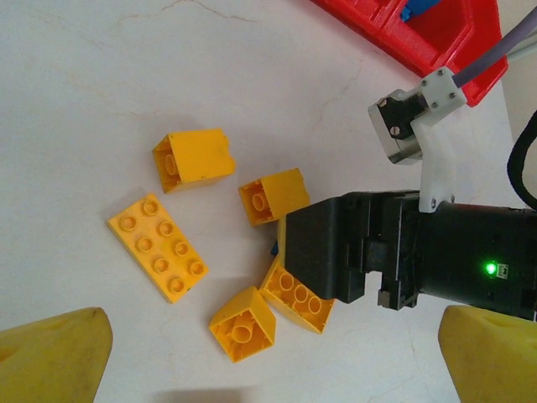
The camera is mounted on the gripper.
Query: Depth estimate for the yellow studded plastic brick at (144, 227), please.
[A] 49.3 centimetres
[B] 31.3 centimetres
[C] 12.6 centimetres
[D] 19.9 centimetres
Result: [D] 19.9 centimetres
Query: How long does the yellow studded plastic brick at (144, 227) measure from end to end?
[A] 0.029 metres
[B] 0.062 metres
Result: [B] 0.062 metres
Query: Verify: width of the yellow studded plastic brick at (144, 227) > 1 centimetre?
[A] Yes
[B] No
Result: [A] Yes
